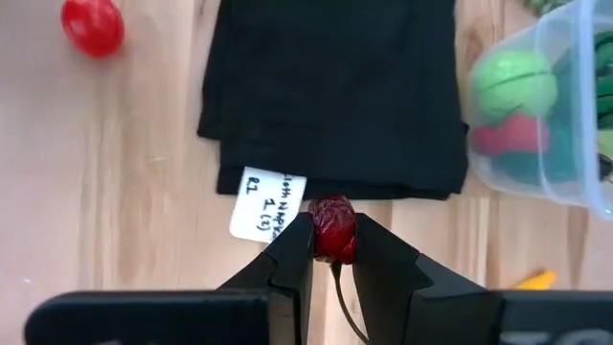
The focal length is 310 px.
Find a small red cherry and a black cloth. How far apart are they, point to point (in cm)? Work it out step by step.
Small red cherry: at (92, 20), depth ≈ 13.3 cm
Black cloth: at (330, 109), depth ≈ 18.3 cm
Gap in the image plane ≈ 11.0 cm
Depth gap = 18.3 - 13.3 = 5.0 cm
Distance = √(gap in the image plane² + depth gap²) = √(11.0² + 5.0²) = 12.1 cm
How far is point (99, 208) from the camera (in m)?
0.150
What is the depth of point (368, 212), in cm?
20.1
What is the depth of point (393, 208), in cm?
20.8
